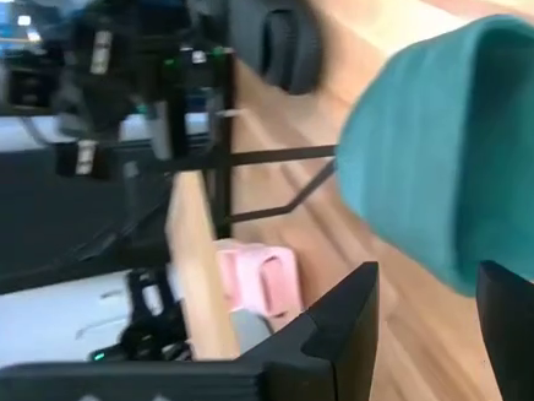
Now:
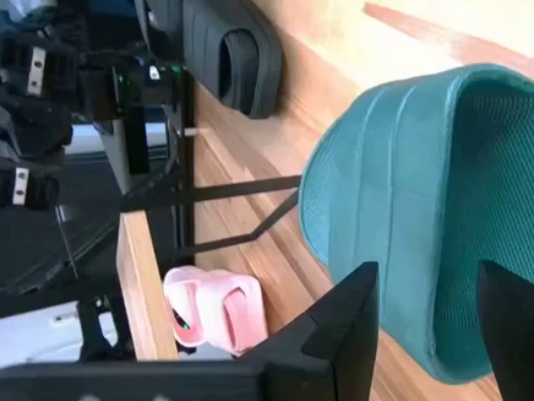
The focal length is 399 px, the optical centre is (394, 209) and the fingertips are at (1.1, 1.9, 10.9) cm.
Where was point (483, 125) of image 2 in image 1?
[499, 75]
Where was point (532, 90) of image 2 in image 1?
out of view
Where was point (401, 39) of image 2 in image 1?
[428, 11]
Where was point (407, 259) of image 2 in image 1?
[430, 201]
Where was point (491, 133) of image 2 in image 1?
[507, 81]
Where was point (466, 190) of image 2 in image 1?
[483, 136]
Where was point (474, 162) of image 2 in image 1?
[492, 108]
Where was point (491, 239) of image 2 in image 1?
[506, 180]
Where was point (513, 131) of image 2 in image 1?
[526, 78]
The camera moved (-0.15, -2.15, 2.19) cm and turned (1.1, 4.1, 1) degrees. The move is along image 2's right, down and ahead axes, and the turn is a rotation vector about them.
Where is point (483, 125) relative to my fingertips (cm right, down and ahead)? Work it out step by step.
Same point in image 1: (499, 75)
Lens distortion: small
With the camera's turn undone = (499, 75) rotated by (-1.1, -4.1, -1) degrees = (466, 84)
Shift in y = 84 - 125 = -41 px
Pixels from centre = 84 - 209 = -125 px
Depth = (focal length * move down - pixels from centre * move ahead) / shift = (399 * (-2.15) - (-125) * 2.19) / (-41) = (-857.85 - (-273.75)) / (-41) = -584.1 / (-41) = 14.2 cm
Right of the camera = (x - centre x) * depth / focal length = (483 - 394) * 14.2 / 399 = 3.2 cm
Down from the camera = (y - centre y) * depth / focal length = (125 - 209) * 14.2 / 399 = -3.0 cm
Offset = (right, down, depth) - fingertips = (3.2, -3.0, 14.2) - (1.1, 1.9, 10.9) = (2.1, -4.9, 3.3) cm
Between the fingers? no
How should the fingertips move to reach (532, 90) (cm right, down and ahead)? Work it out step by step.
Same point in image 1: out of view, so can't triangulate
Estimated depth: about 12.4 cm
Right of the camera = (x - centre x) * depth / focal length = (532 - 394) * 12.4 / 399 = 4.3 cm
Down from the camera = (y - centre y) * depth / focal length = (90 - 209) * 12.4 / 399 = -3.7 cm
Offset = (right, down, depth) - fingertips = (4.3, -3.7, 12.4) - (1.1, 1.9, 10.9) = (3.2, -5.6, 1.5) cm
Between the fingers? no
